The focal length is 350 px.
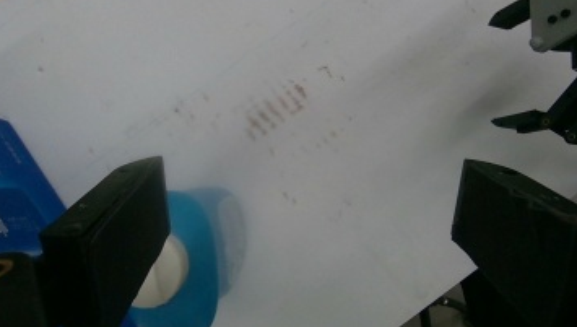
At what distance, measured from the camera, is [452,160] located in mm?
355

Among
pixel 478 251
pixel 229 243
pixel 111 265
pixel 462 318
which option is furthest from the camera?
pixel 462 318

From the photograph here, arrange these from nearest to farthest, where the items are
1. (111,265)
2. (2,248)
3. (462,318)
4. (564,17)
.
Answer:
1. (111,265)
2. (564,17)
3. (2,248)
4. (462,318)

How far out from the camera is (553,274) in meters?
0.07

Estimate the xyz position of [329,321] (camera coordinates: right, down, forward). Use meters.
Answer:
(0.038, 0.149, 0.339)

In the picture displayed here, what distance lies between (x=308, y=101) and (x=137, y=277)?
0.956ft

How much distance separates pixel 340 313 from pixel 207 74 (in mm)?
267

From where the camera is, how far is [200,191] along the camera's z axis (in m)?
0.34

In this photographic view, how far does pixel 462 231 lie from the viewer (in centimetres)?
9.6

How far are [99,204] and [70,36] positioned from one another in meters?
0.37

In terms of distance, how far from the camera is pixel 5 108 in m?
0.34

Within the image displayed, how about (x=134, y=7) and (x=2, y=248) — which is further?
(x=134, y=7)

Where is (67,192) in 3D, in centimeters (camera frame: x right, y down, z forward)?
(-21.9, 2.9, 34.0)

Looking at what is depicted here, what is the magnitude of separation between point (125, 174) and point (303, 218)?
26.9cm

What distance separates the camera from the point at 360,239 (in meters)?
0.35

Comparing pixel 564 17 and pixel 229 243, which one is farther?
pixel 229 243

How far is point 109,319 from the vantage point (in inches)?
2.67

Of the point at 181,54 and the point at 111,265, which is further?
the point at 181,54

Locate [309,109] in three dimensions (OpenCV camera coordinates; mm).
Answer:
(21, -54, 352)

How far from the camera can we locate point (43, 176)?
33.6 cm

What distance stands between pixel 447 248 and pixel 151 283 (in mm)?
293

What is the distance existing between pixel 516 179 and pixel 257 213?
0.908ft

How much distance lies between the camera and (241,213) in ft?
1.13
